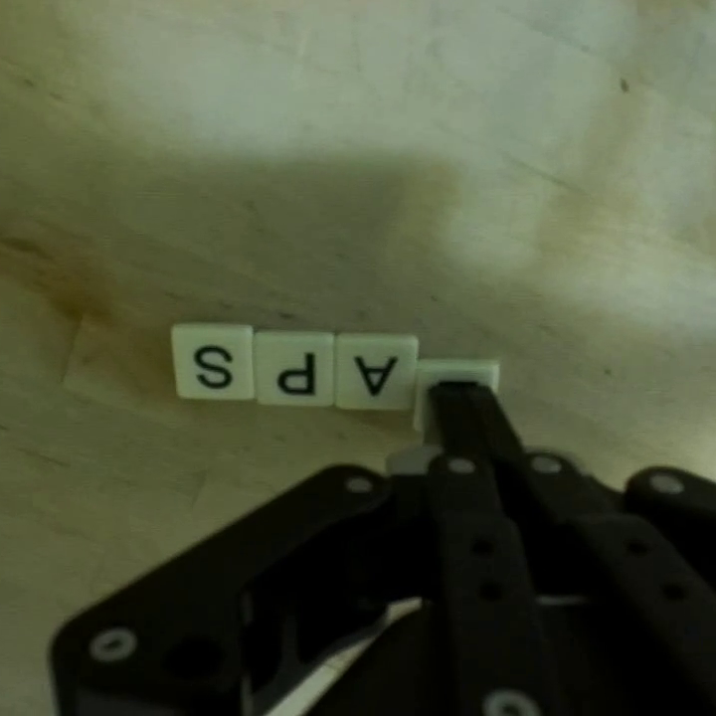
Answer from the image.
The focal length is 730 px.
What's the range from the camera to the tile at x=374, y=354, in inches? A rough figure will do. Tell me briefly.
7 in.

